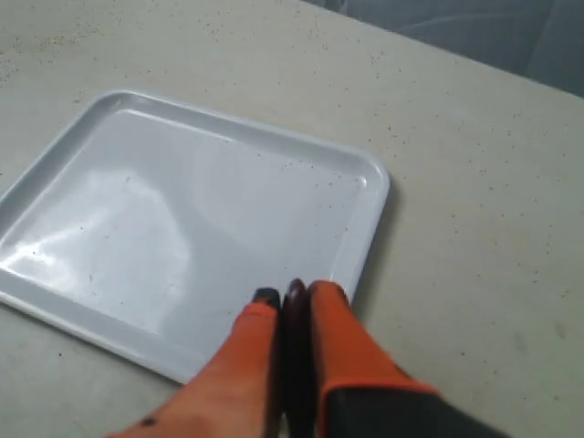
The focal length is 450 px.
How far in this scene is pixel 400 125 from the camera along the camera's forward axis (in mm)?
369

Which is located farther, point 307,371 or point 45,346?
point 45,346

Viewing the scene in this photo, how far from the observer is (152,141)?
372mm

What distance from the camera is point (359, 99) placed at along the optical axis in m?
0.390

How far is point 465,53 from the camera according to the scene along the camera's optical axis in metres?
0.555

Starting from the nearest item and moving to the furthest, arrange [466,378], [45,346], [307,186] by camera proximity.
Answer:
[466,378] < [45,346] < [307,186]

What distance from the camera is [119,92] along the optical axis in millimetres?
397

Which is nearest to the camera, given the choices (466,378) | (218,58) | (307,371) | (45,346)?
(307,371)

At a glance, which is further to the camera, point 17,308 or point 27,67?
point 27,67

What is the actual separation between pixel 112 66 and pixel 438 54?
308mm

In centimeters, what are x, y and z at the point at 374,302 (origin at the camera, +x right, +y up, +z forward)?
(5.2, -6.4, 28.1)

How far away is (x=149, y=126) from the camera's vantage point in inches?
15.07

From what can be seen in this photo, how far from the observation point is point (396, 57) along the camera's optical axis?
421mm

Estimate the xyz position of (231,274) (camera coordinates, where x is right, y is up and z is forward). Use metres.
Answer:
(-0.039, -0.049, 0.296)

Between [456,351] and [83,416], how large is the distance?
8.42 inches

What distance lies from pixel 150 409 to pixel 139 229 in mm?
122

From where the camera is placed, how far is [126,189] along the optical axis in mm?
344

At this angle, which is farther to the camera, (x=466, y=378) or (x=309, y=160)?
(x=309, y=160)

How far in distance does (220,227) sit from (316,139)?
10.4 cm

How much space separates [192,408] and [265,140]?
30.5cm

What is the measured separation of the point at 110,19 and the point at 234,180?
0.887ft

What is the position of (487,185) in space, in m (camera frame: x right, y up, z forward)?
(0.143, 0.010, 0.328)

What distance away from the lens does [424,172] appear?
1.109 feet
